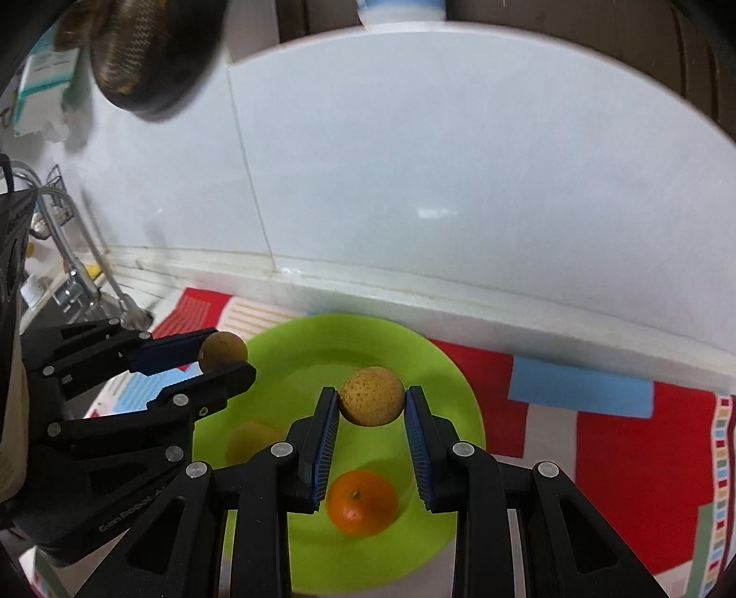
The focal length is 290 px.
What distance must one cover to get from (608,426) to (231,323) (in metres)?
0.374

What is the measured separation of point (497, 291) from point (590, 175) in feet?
0.382

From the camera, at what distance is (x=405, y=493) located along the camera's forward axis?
0.151 meters

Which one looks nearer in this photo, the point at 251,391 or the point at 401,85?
the point at 401,85

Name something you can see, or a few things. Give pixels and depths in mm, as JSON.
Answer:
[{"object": "round lime-green plastic plate", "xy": [442, 369], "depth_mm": 209}, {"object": "speckled yellow-brown fruit", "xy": [371, 401], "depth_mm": 104}]

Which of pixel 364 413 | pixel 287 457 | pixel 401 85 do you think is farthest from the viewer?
pixel 401 85

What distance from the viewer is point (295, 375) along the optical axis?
0.228 meters

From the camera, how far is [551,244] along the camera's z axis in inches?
6.63

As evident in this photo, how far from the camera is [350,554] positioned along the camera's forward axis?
119 mm

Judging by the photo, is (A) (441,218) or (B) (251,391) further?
(B) (251,391)

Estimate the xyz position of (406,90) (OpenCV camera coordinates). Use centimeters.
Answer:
(2.2, -12.5, 14.0)

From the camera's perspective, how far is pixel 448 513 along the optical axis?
0.427 feet

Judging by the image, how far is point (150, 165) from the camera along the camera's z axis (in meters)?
0.242

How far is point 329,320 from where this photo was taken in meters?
0.253

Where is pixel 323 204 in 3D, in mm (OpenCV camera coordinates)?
(-35, -74, 216)

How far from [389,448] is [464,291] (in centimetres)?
13.1

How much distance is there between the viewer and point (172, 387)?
0.102 meters

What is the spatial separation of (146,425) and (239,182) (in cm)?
21.3
